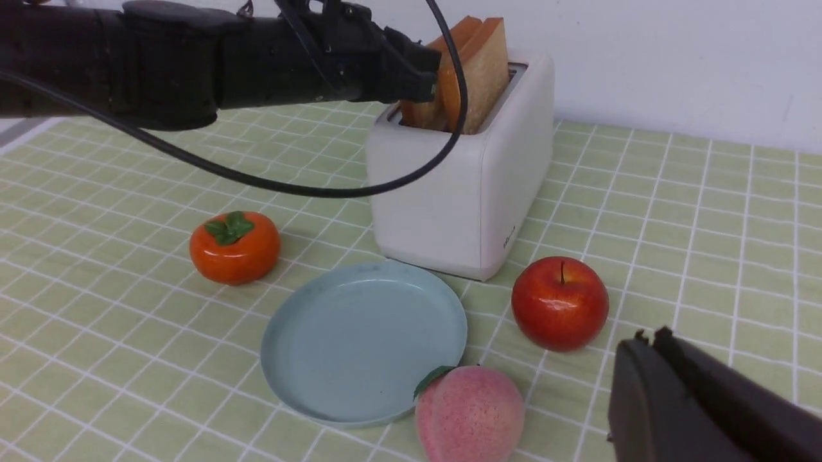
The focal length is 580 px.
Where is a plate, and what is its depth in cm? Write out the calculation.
Location: (367, 329)
Edge pixels: (294, 410), (429, 273)
Size in pixels = sqrt((429 - 294)^2 + (410 - 273)^2) = 192 px
Real size ≈ 18.2 cm
Depth = focal length * real size / size in pixels = 580 * 18.2 / 192 = 55.0 cm
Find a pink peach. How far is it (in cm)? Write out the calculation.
Location: (469, 416)
Edge pixels: (415, 413), (524, 413)
Size in pixels = 524 - 415 = 109 px
Real size ≈ 7.8 cm
Depth = focal length * real size / size in pixels = 580 * 7.8 / 109 = 41.5 cm
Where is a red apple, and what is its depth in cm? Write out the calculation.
Location: (560, 294)
Edge pixels: (525, 269), (594, 338)
Size in pixels = sqrt((594 - 525)^2 + (338 - 269)^2) = 98 px
Real size ≈ 7.9 cm
Depth = focal length * real size / size in pixels = 580 * 7.9 / 98 = 46.8 cm
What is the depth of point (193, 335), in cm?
57.0
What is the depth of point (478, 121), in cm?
52.9
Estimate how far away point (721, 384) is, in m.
0.090
